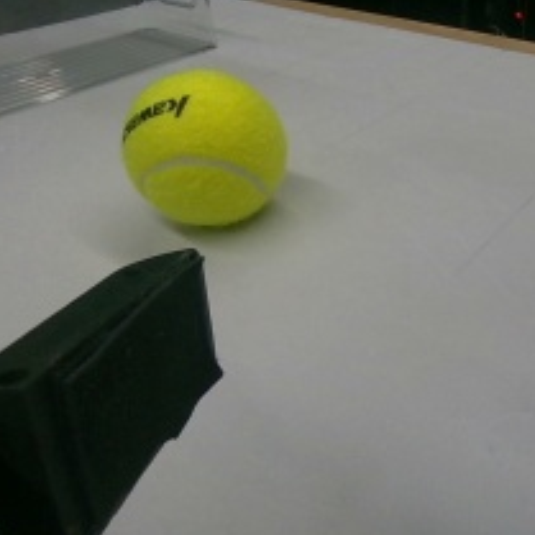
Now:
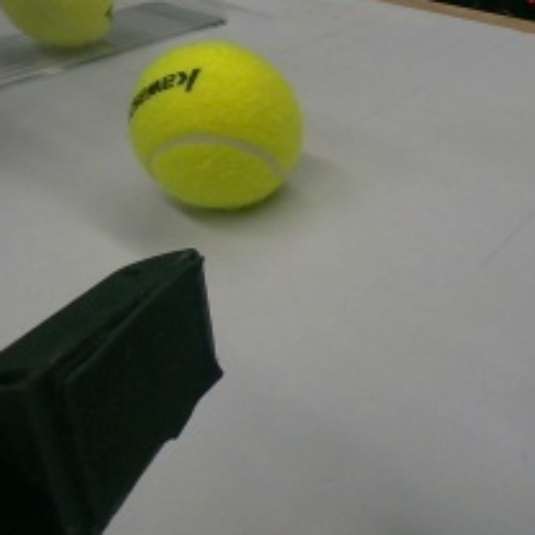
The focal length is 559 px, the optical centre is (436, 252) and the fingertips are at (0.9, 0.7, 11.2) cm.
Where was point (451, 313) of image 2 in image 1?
[429, 320]
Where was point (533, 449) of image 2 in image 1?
[513, 450]
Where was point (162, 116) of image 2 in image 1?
[153, 140]
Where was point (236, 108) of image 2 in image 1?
[223, 132]
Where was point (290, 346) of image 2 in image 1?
[277, 355]
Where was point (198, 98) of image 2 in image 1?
[187, 123]
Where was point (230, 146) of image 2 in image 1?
[217, 167]
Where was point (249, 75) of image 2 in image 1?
[235, 101]
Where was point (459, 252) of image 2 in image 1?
[436, 261]
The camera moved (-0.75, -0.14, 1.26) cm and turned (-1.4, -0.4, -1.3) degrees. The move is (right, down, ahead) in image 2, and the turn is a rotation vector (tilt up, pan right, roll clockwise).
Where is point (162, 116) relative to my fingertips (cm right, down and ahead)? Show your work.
In image 1: (153, 140)
Lens distortion: small
Without the rotation = (153, 140) rotated by (1.4, 0.4, 1.3) degrees = (159, 120)
Disparity in y = 120 - 116 = 4 px, too small to triangulate
Depth by eye ~ 19.8 cm
Right of the camera = (x - centre x) * depth / focal length = (162 - 436) * 19.8 / 559 = -9.7 cm
Down from the camera = (y - centre y) * depth / focal length = (116 - 252) * 19.8 / 559 = -4.8 cm
Offset = (right, down, depth) - fingertips = (-9.7, -4.8, 19.8) - (0.9, 0.7, 11.2) = (-10.6, -5.5, 8.6) cm
Would closing now pinch that exact spot? no
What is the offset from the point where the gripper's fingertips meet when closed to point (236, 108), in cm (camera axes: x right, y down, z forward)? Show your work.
In image 1: (223, 132)
Lens distortion: small
Without the rotation = (223, 132) rotated by (1.4, 0.4, 1.3) degrees = (229, 113)
Disparity in x = 229 - 236 = -7 px, too small to triangulate
Depth by eye ~ 20.1 cm
Right of the camera = (x - centre x) * depth / focal length = (236 - 436) * 20.1 / 559 = -7.2 cm
Down from the camera = (y - centre y) * depth / focal length = (108 - 252) * 20.1 / 559 = -5.2 cm
Offset = (right, down, depth) - fingertips = (-7.2, -5.2, 20.1) - (0.9, 0.7, 11.2) = (-8.1, -5.9, 8.9) cm
Would closing now pinch that exact spot? no
